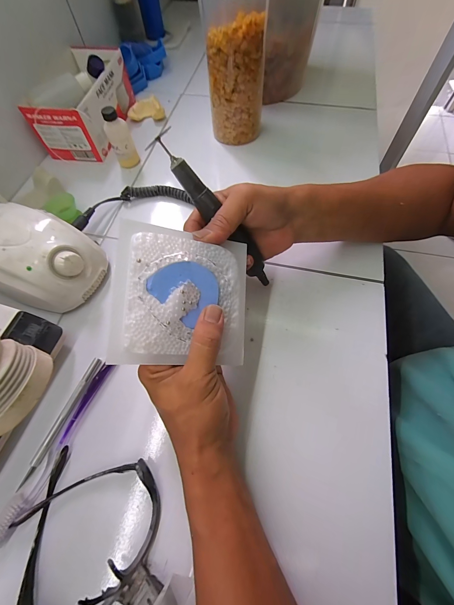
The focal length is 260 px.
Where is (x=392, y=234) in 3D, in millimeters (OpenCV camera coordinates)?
(220, -90, 349)

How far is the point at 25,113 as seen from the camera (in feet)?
1.356

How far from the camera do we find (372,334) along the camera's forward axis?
12.27 inches

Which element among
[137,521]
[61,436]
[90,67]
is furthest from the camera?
[90,67]

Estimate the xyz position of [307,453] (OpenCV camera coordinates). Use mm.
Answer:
(79, 149, 258)

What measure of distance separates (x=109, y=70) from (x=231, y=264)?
18.63 inches

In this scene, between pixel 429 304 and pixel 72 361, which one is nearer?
pixel 72 361

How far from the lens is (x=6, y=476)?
0.264 meters

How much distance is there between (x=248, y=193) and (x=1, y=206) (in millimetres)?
307

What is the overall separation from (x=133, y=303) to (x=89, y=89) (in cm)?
44.7

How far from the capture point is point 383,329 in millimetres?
314

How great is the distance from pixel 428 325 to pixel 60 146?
78.0cm

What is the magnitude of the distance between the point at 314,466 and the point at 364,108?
631mm

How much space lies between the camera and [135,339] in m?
0.215

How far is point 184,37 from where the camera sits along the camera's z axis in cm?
70.7

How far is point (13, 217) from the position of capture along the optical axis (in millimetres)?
306

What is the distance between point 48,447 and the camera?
0.268m

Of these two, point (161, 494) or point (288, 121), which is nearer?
point (161, 494)

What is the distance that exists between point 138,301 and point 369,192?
0.934ft

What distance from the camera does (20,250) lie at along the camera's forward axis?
29.3 cm

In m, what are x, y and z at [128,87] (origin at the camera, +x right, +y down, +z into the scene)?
(-0.197, -0.430, 0.525)

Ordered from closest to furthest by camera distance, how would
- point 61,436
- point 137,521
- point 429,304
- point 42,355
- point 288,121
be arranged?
point 42,355 < point 137,521 < point 61,436 < point 288,121 < point 429,304

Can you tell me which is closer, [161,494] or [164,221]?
[161,494]
